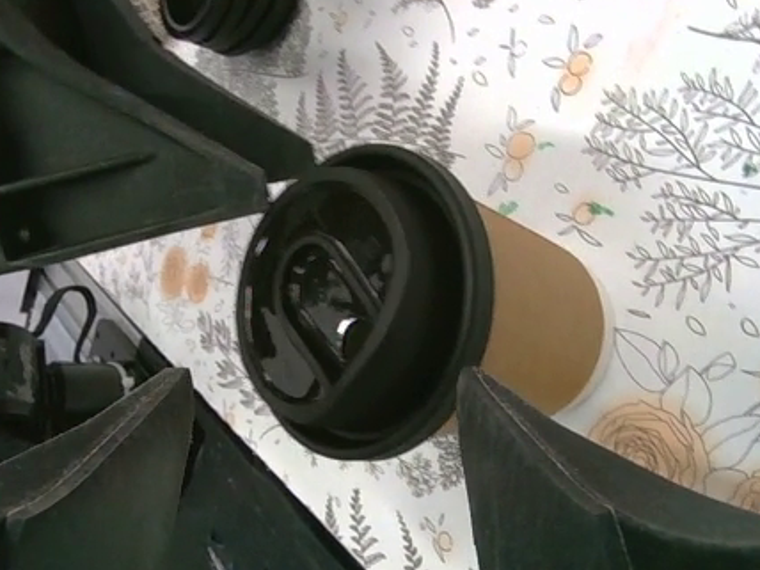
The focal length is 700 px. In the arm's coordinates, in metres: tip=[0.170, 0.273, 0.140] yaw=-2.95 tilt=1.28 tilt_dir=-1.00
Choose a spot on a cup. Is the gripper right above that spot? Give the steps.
Cup: pixel (382, 285)
Spot straight below the gripper: (424, 395)
Gap right in the picture ≈ -0.005 m
Gap up in the picture ≈ 0.027 m
Picture right, in the arm's axes = (cos(yaw), sin(yaw)) = (cos(-2.95), sin(-2.95)) = (-0.982, -0.190)
Picture up, in the arm's axes = (-sin(yaw), cos(yaw)) = (0.190, -0.982)
Move = gap right × picture right + gap up × picture up = -0.005 × (-0.982, -0.190) + 0.027 × (0.190, -0.982) = (0.010, -0.026) m
Target = tip + move = (0.170, 0.273) + (0.010, -0.026) = (0.180, 0.247) m
Length of the move = √(0.010² + (-0.026)²) = 0.028 m
Lined up (within 0.02 m)? 0.028 ≥ 0.02, so no
